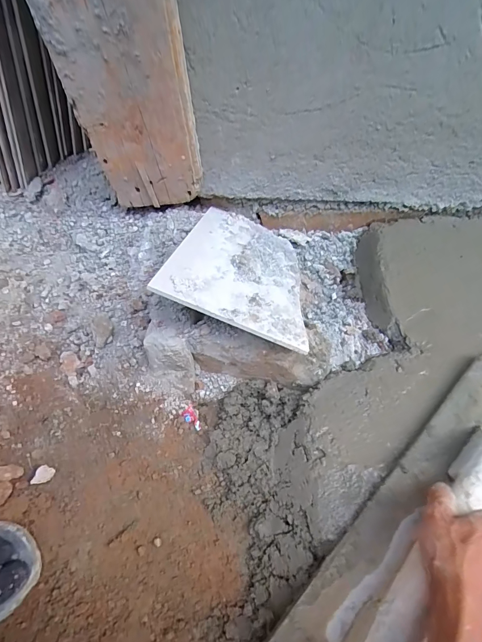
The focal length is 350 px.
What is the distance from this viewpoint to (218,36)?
0.462 meters

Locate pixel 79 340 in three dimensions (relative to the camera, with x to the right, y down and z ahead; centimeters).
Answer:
(-30.5, 3.7, 65.1)

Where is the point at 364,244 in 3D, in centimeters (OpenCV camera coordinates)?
(25.6, -16.0, 72.3)

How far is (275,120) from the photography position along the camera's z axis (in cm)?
56.7

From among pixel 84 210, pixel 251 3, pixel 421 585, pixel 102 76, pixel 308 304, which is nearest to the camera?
pixel 421 585

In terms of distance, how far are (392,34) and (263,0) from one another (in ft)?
0.595

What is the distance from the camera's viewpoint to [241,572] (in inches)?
16.79

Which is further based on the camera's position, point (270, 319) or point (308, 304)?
point (308, 304)

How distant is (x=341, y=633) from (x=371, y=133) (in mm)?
677

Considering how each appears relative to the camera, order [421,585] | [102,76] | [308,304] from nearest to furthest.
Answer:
[421,585], [102,76], [308,304]

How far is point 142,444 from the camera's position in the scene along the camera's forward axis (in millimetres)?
531

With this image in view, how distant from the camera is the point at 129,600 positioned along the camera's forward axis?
0.418 metres

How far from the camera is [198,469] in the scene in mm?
509

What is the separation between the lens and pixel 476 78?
1.681 ft

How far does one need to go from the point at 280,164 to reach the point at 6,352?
0.614m

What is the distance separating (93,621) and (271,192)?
705 mm

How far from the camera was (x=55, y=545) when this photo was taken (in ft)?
1.486

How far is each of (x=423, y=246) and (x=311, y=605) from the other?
0.602 metres

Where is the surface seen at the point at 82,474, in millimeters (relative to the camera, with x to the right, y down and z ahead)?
(-233, 225, 507)

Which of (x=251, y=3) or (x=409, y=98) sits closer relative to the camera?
(x=251, y=3)

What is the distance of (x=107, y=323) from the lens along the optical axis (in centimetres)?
61.7

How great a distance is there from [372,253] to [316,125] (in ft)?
0.850

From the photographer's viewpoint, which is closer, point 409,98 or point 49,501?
point 49,501
